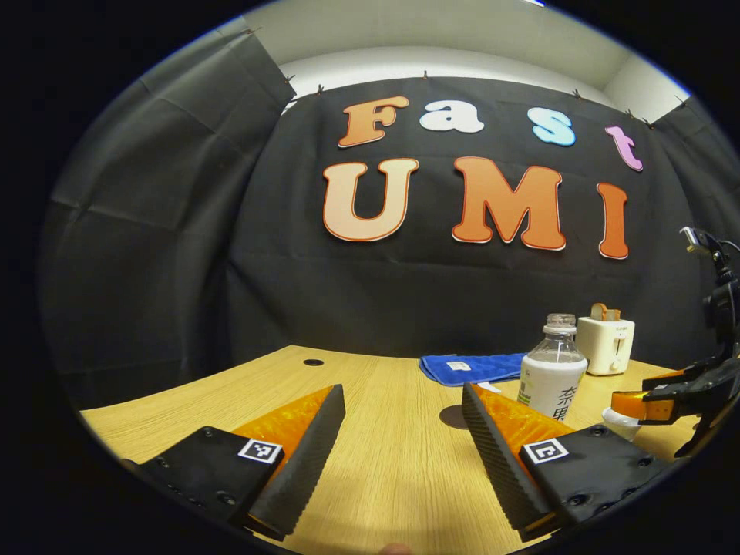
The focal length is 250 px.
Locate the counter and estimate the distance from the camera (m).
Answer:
(371, 385), 0.485 m

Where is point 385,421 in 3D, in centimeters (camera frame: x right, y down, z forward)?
(1.6, 25.8, 32.9)

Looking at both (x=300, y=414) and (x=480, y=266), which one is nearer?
(x=300, y=414)

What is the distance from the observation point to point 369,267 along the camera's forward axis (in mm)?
698

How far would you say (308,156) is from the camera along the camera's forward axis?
0.79 metres

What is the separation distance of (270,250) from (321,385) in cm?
51.0

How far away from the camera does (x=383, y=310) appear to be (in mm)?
692

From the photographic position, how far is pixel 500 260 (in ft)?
2.06

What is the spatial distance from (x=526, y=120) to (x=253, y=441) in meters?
1.10

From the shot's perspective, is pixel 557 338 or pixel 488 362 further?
pixel 488 362

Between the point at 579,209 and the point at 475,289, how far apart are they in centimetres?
49.0

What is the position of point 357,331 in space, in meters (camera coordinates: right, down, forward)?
(-0.040, 0.180, 0.707)

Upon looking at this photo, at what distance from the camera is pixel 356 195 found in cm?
72.4

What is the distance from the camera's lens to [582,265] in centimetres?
56.5

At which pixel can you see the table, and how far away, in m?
[387,455], 0.234 m

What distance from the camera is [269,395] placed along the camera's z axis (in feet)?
1.26

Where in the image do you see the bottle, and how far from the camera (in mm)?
(553, 375), 138 mm

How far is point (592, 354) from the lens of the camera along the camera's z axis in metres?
0.41

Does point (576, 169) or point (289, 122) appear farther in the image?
point (289, 122)

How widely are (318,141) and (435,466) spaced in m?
1.07
